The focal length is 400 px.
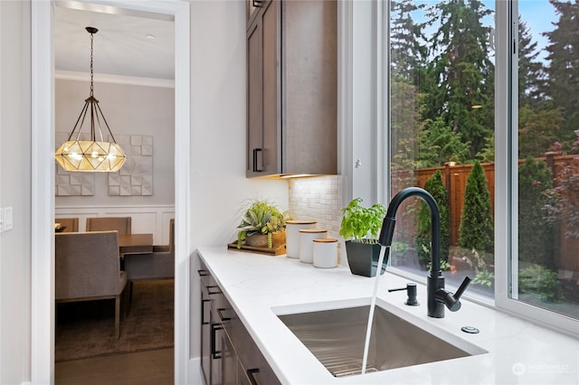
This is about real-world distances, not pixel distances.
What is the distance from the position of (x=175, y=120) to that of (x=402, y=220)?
4.75ft

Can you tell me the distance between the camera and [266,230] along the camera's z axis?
2311mm

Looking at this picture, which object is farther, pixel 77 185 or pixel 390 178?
pixel 77 185

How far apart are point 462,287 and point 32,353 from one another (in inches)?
89.9

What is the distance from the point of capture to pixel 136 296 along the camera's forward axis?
4.65 metres

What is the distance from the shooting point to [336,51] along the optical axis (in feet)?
6.87

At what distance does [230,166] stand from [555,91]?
1812 mm

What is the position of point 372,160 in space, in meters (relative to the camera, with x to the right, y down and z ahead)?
(0.42, -0.16, 2.02)

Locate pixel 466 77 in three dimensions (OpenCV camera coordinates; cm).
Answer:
(64, -42, 147)

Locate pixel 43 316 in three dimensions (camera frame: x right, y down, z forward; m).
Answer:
(-1.37, 0.69, 2.24)

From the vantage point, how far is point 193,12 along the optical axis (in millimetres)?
2469

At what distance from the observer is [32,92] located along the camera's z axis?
2184 millimetres

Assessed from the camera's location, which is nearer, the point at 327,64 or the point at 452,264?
the point at 452,264

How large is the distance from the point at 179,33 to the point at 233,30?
13.5 inches

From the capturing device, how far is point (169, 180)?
5.59m

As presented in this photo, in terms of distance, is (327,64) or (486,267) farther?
(327,64)

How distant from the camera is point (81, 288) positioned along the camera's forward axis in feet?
10.6

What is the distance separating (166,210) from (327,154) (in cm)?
398

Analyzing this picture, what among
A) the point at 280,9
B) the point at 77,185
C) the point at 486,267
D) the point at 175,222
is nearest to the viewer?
the point at 486,267

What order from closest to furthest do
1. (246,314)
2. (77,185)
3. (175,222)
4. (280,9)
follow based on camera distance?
(246,314), (280,9), (175,222), (77,185)

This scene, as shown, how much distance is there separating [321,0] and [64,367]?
9.34 feet

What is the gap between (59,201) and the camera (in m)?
5.14

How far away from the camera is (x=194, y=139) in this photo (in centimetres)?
246
